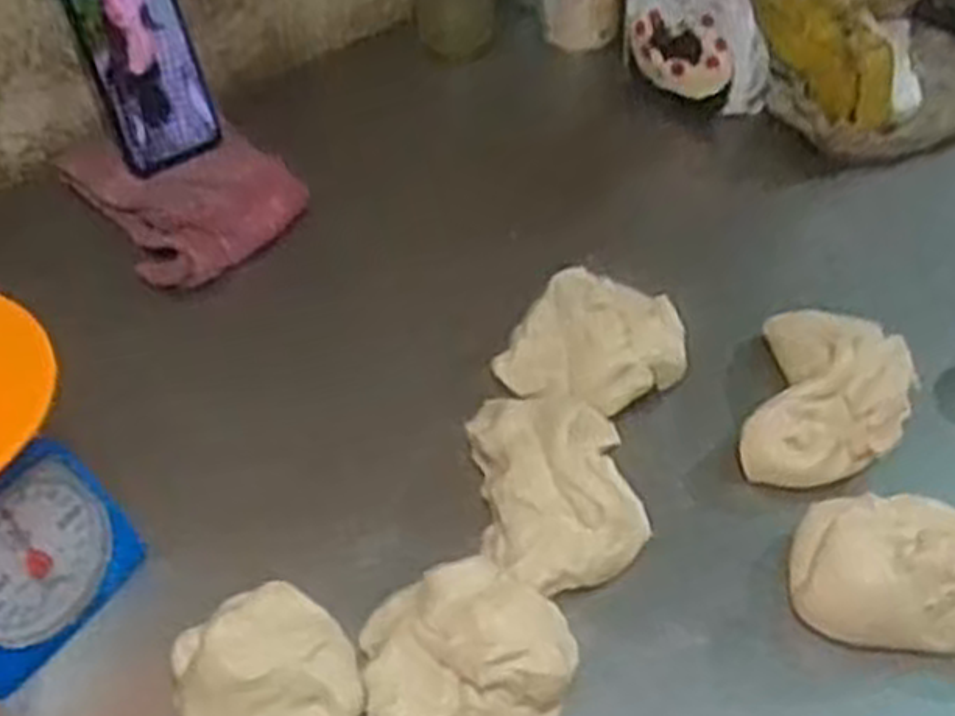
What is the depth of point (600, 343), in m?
0.809
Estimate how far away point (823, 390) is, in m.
0.782
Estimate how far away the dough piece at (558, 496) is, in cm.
76.7
